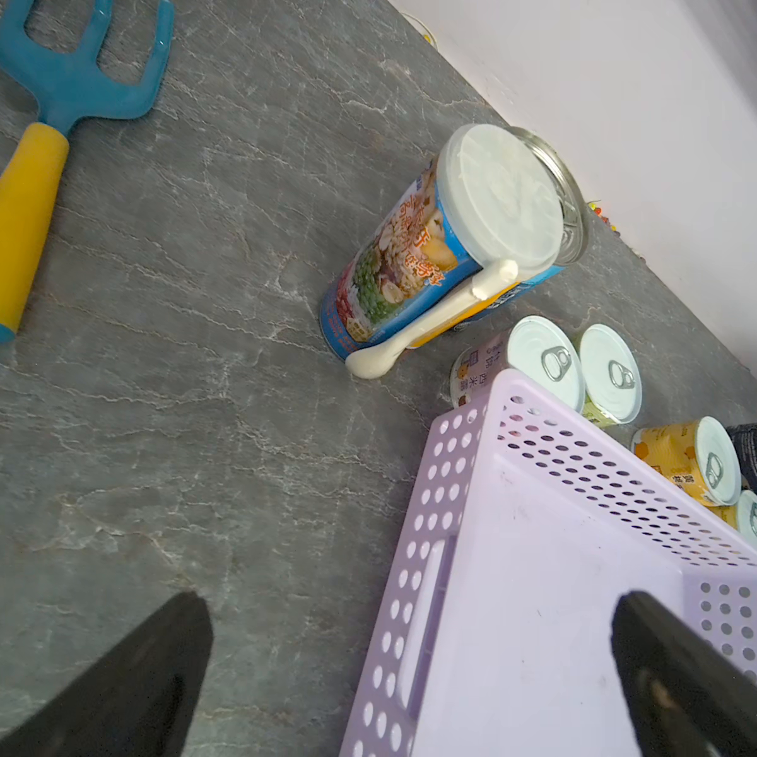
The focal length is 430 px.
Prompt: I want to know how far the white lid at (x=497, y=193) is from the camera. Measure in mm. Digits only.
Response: 174

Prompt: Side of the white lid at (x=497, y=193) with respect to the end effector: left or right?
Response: right

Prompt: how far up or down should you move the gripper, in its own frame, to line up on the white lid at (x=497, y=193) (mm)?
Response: up: 71

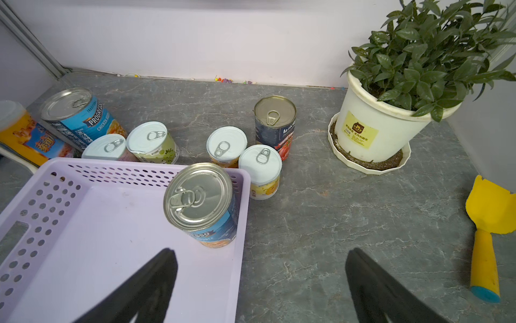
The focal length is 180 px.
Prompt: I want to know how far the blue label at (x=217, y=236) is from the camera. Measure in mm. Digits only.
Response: 241

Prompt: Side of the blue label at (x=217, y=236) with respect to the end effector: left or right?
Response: left

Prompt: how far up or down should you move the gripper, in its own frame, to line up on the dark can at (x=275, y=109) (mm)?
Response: up: 16

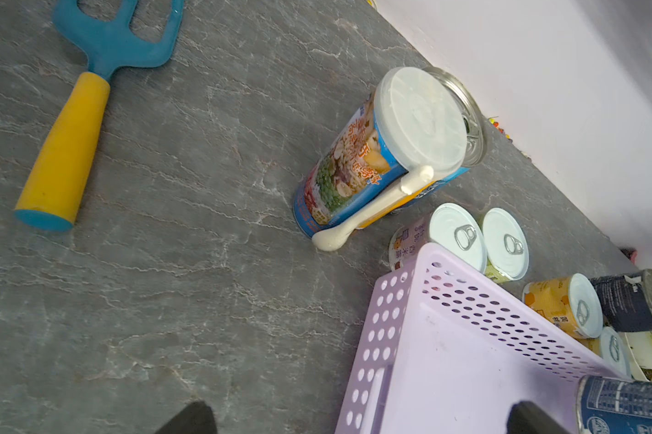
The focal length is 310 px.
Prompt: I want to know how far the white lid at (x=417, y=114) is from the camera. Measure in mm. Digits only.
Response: 174

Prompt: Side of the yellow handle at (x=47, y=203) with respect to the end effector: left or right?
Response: left

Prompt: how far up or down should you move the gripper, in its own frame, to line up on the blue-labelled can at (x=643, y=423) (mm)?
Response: down: 160

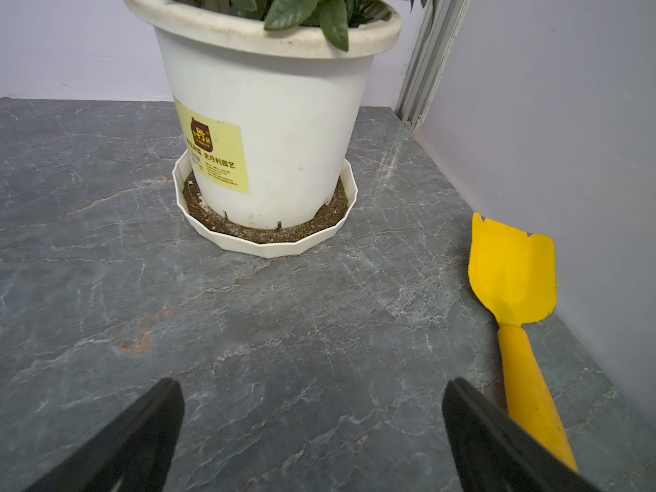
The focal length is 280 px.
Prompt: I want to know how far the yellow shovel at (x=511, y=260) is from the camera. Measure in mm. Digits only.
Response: 236

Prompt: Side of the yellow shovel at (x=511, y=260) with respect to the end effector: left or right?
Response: right

